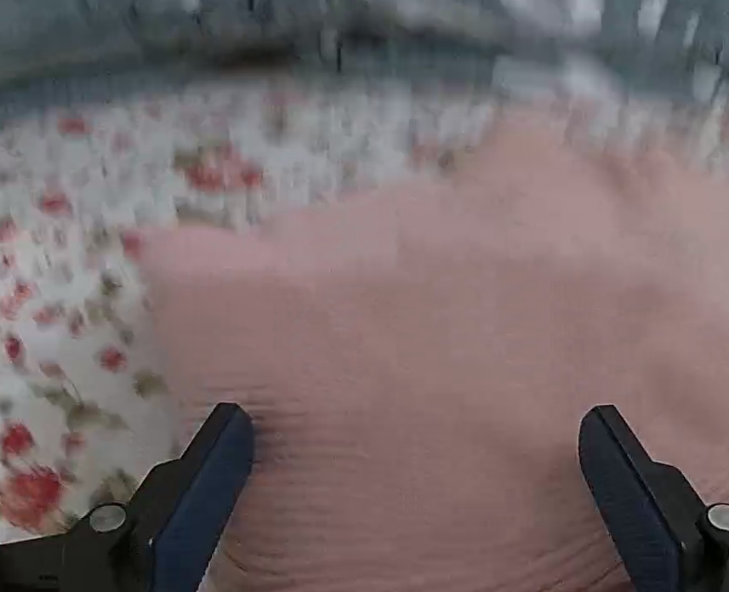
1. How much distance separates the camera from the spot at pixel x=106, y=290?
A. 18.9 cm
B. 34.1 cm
A
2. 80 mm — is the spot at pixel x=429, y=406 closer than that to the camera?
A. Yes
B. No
B
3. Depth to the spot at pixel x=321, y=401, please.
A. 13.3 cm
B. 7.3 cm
A
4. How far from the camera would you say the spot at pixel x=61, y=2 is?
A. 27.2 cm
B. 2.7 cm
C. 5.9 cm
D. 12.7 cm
A
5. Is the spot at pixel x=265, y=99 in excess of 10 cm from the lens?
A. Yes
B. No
A
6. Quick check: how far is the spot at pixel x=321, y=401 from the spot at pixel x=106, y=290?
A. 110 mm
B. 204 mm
A
